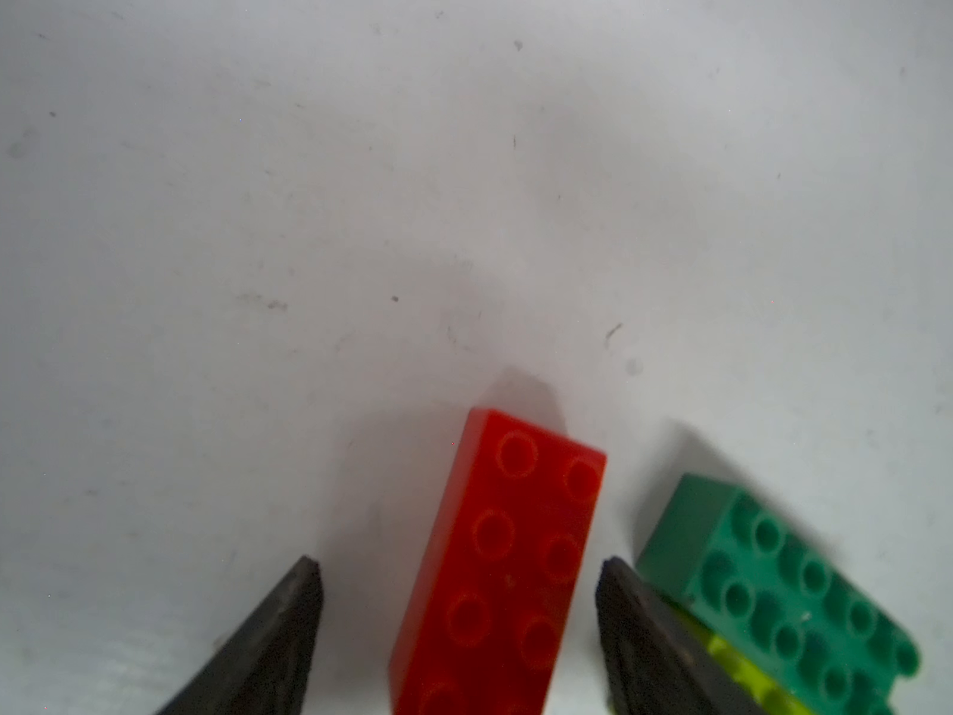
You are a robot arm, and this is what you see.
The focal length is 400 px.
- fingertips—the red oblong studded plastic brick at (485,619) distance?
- 1.4 centimeters
